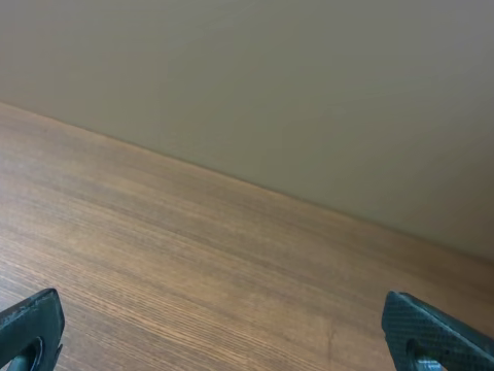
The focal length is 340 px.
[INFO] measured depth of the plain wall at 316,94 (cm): 54.4
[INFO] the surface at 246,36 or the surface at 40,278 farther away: surface at 246,36
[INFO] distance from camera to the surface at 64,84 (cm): 63.1
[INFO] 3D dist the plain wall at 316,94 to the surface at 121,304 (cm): 41.9
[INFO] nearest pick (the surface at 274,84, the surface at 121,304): surface at 121,304
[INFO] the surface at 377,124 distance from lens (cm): 54.5
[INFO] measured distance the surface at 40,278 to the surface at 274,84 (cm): 42.7
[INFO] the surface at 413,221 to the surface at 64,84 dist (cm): 70.1
